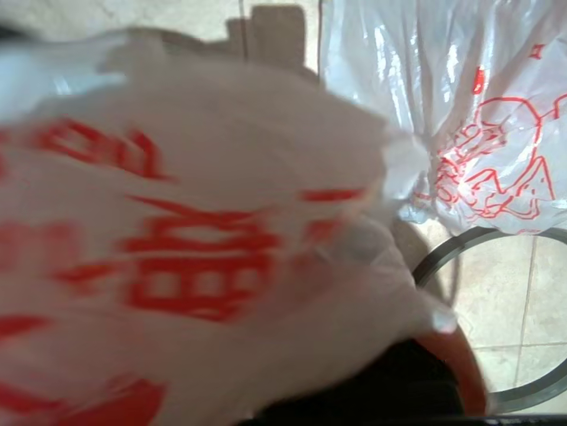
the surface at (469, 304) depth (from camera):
429 millimetres
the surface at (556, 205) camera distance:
330 millimetres
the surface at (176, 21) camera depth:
343 millimetres
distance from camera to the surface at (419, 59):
280 millimetres
